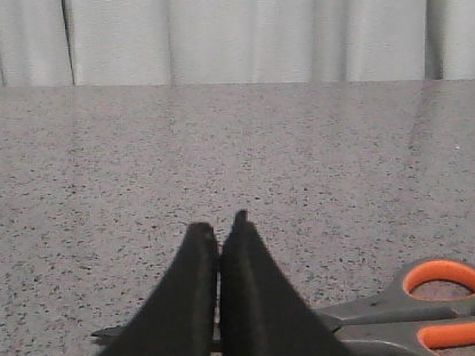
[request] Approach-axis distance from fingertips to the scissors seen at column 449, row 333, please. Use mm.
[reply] I'd say 93 mm.
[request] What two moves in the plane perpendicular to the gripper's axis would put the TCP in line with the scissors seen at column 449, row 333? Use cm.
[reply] You'd move 9.9 cm to the right and 10.5 cm down.
